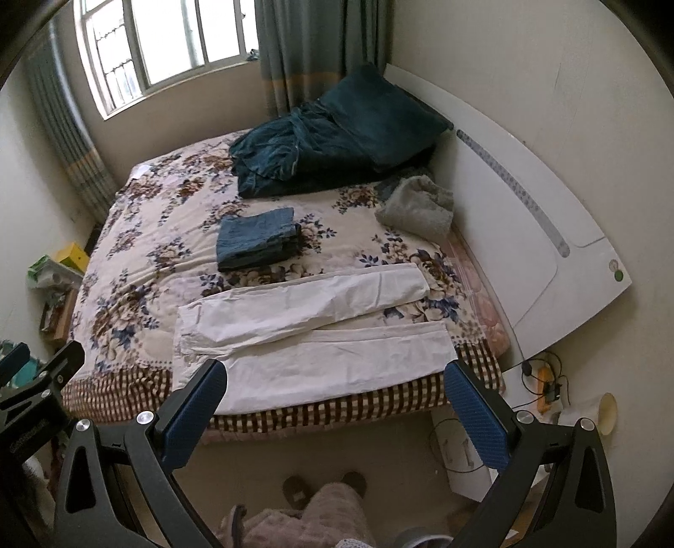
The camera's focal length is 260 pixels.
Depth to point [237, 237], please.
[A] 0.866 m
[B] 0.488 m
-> [A]
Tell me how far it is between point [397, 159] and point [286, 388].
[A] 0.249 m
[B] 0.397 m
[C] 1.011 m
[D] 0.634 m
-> [C]
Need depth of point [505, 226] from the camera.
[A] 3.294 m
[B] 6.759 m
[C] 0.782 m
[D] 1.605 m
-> [C]
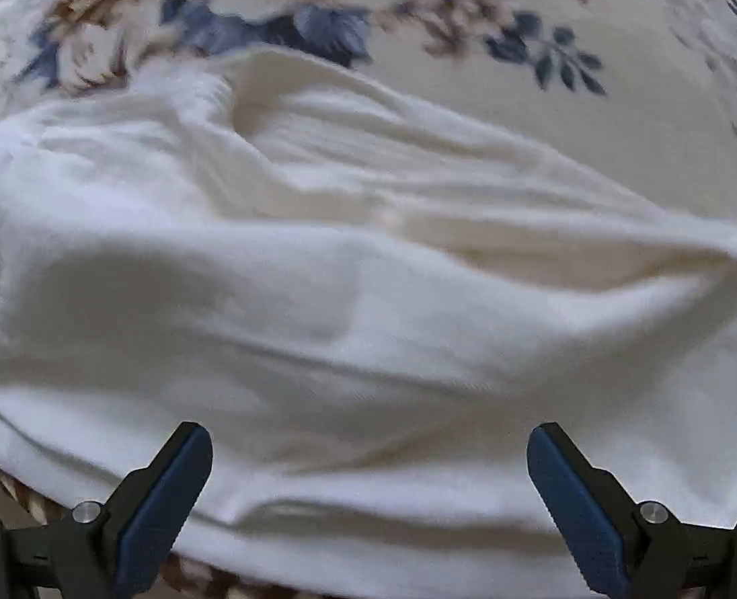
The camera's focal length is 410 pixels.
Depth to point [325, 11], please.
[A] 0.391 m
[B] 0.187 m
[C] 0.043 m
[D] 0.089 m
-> [B]
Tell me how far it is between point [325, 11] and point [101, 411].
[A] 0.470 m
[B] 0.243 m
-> [B]
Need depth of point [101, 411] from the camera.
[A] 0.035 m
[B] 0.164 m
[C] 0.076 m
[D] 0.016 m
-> [B]
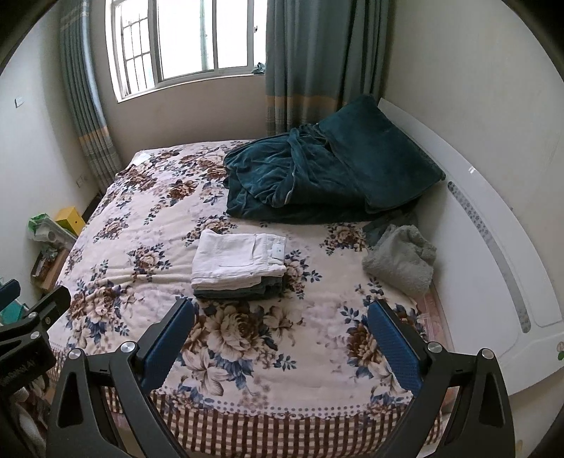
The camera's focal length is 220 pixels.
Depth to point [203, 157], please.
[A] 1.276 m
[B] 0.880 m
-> [A]
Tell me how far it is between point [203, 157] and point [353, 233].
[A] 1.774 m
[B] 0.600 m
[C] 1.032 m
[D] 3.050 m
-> [C]
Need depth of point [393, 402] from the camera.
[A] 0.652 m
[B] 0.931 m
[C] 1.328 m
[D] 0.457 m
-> [D]
